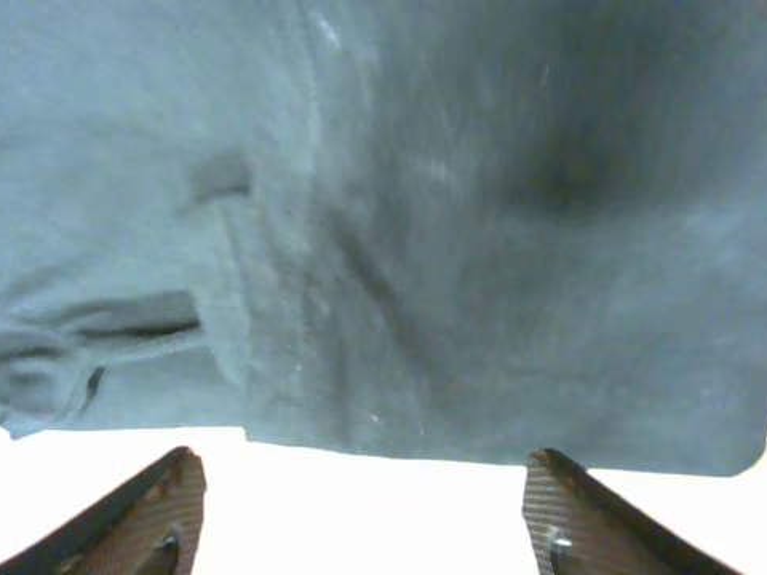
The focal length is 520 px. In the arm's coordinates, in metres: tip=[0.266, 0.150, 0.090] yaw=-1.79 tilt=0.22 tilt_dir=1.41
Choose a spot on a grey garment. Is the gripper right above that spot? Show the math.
Grey garment: at (437, 213)
Where the gripper would land: (424, 270)
Offset right in the image ~ 0.004 m
Offset up in the image ~ 0.020 m
Image right, in the arm's axes = (cos(yaw), sin(yaw)) = (cos(-1.79), sin(-1.79)) = (-0.217, -0.976)
Image up, in the arm's axes = (-sin(yaw), cos(yaw)) = (0.976, -0.217)
Move = offset right * image right + offset up * image up = 0.004 * (-0.217, -0.976) + 0.020 * (0.976, -0.217) = (0.019, -0.008) m
Target = tip + move = (0.266, 0.150) + (0.019, -0.008) = (0.285, 0.142) m
Length of the move = sqrt(0.019**2 + (-0.008)**2) = 0.021 m
Lined up (within 0.02 m)? 0.021 >= 0.02, so no
